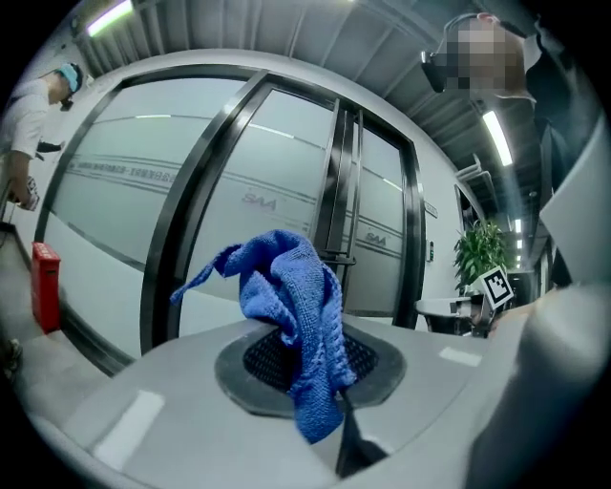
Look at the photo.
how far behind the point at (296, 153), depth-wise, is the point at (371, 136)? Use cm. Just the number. 28.1
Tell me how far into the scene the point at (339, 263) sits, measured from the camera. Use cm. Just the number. 74.5
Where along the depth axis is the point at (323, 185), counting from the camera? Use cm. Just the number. 85.2
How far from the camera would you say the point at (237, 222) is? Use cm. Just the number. 71.4
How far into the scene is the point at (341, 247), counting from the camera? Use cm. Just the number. 87.2
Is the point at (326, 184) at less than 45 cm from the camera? nope
